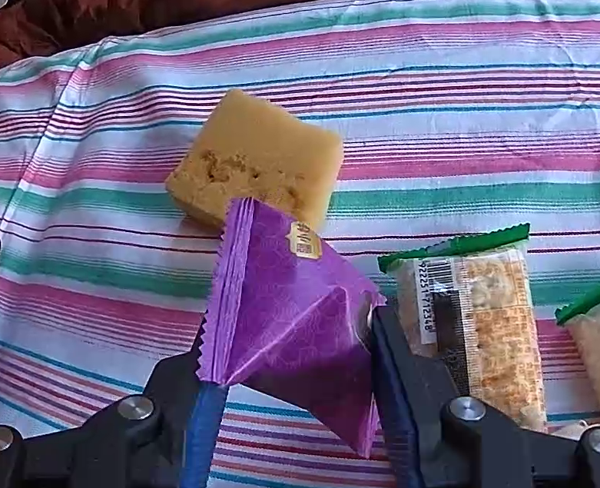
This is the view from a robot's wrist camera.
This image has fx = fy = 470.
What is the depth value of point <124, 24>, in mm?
351 mm
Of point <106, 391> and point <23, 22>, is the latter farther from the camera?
yes
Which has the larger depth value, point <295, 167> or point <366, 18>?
point <366, 18>
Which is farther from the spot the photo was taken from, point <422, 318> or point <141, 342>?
point <141, 342>
